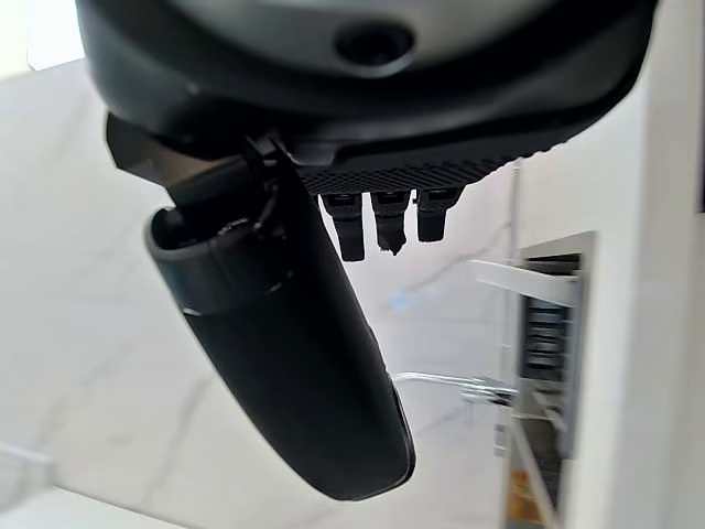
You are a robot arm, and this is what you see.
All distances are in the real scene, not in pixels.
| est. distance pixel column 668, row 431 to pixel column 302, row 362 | 13.9 inches |
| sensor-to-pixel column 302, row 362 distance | 3.0 inches |
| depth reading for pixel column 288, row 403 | 3.1 inches |
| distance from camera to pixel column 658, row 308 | 10.4 inches |
